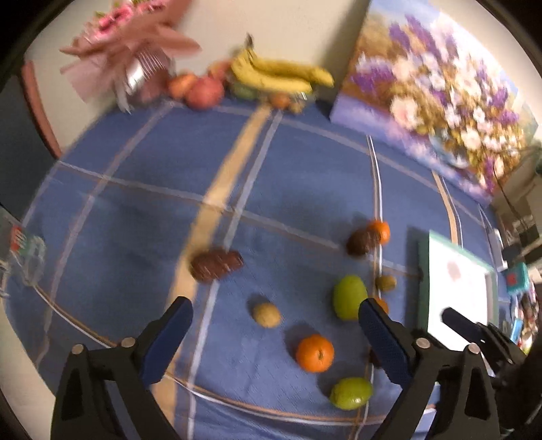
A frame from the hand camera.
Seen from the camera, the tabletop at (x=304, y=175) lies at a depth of 29.1 centimeters.
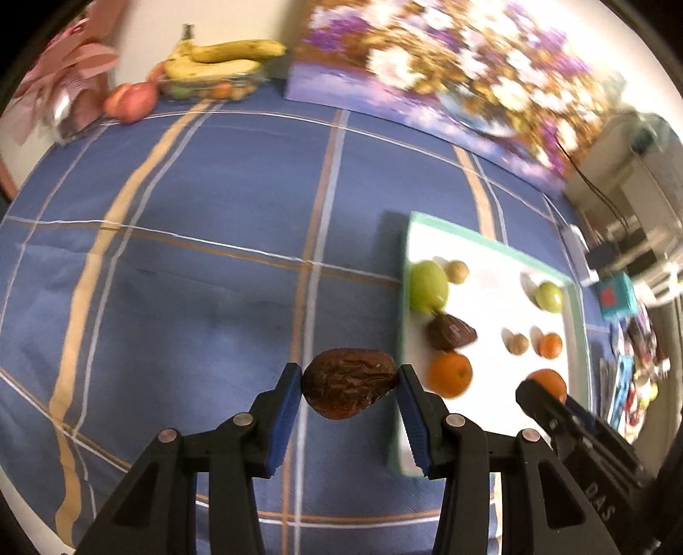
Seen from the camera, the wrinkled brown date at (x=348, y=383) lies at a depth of 10.5 centimeters.
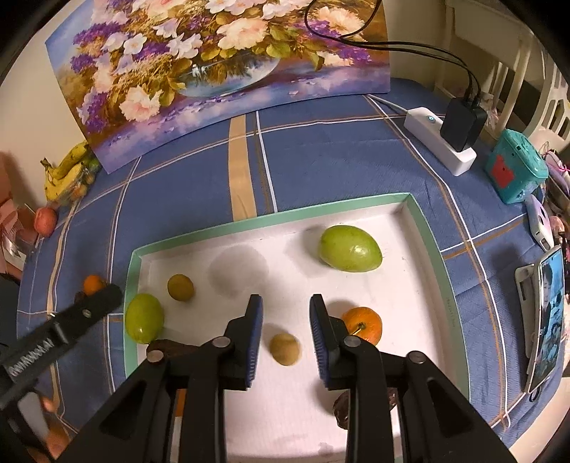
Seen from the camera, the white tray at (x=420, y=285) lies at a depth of 16.6 centimeters.
